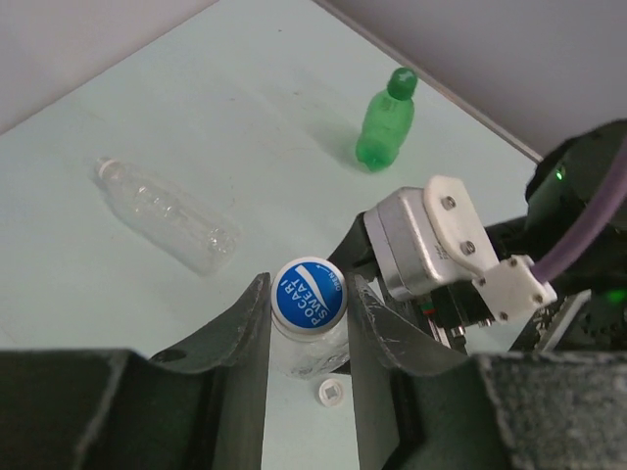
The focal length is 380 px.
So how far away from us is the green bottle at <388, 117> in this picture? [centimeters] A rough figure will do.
about 46 cm

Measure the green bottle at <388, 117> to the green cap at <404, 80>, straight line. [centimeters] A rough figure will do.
about 6 cm

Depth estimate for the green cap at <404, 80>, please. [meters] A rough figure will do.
about 0.41 m

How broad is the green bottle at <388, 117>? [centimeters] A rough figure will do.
about 6 cm

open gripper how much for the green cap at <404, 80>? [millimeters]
about 30 mm

